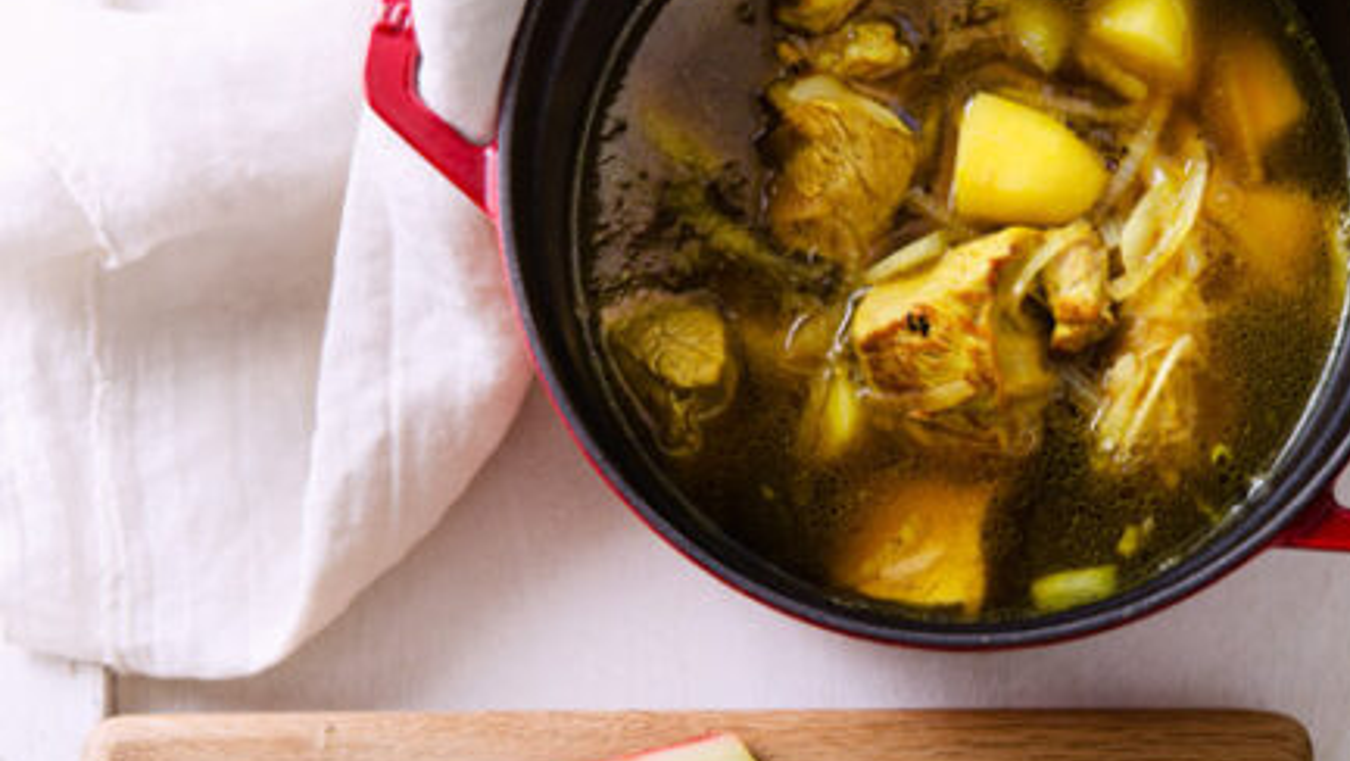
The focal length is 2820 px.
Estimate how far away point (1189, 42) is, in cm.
69.2
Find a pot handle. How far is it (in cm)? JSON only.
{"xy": [406, 54], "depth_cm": 66.7}
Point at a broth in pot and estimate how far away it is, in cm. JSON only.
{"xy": [968, 226], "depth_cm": 69.0}
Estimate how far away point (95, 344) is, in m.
0.751
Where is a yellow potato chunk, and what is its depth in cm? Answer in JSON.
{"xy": [1024, 166], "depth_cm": 68.4}
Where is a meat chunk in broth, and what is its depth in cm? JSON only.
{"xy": [958, 347], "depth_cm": 67.3}
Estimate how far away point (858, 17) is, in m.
0.689
